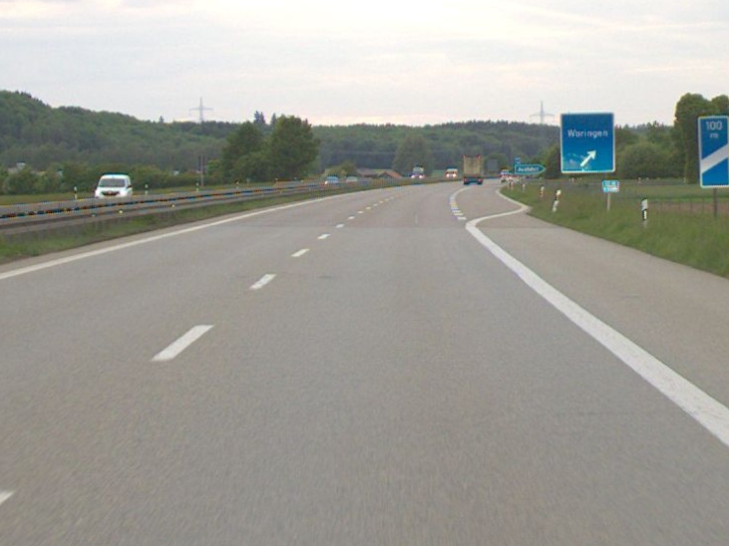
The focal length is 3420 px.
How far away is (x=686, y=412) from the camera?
21058 mm

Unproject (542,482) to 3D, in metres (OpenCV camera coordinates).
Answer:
(0.85, 1.01, 16.48)

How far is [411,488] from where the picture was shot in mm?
16164

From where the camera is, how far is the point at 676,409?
21.5 meters

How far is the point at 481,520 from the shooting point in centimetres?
1462

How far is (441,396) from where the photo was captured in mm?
22589

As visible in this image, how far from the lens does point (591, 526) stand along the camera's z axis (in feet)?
47.4

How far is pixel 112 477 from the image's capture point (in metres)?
16.5

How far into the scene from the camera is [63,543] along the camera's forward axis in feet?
44.7

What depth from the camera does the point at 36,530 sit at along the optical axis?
1412 centimetres
